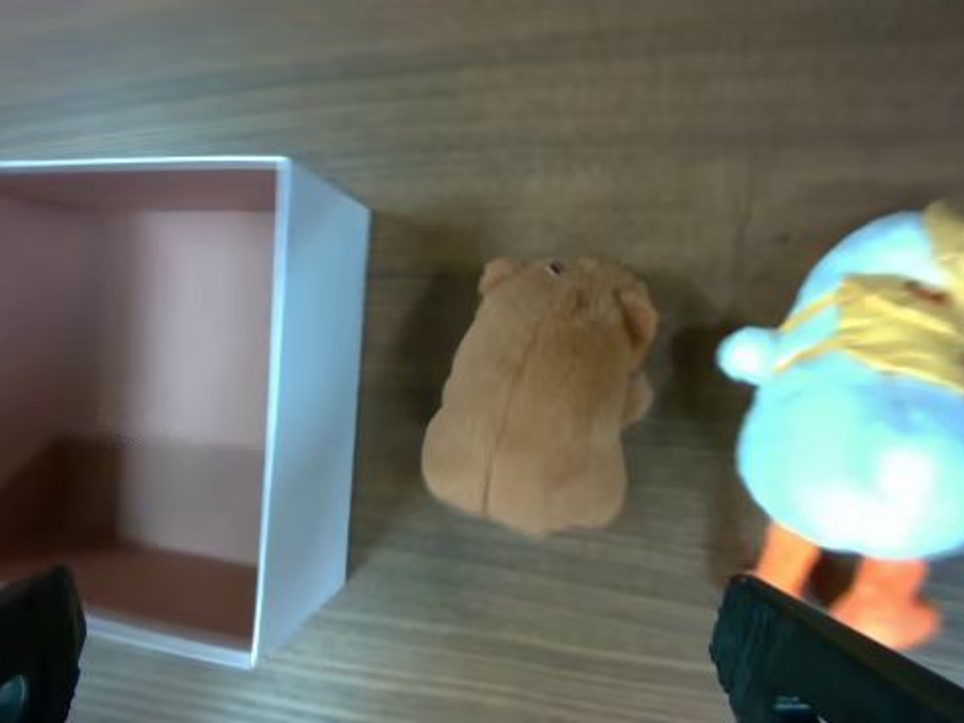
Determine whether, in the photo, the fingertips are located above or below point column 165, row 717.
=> Above.
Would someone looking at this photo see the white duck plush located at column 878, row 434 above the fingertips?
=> Yes.
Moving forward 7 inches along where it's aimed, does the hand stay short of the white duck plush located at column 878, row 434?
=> No.
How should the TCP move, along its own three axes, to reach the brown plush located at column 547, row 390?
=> 1.8 inches right / 1.1 inches down / 4.8 inches forward.
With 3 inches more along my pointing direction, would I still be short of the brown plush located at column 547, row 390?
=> Yes.
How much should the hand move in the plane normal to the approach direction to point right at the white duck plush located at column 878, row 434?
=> 5.6 inches right / 1.3 inches down.
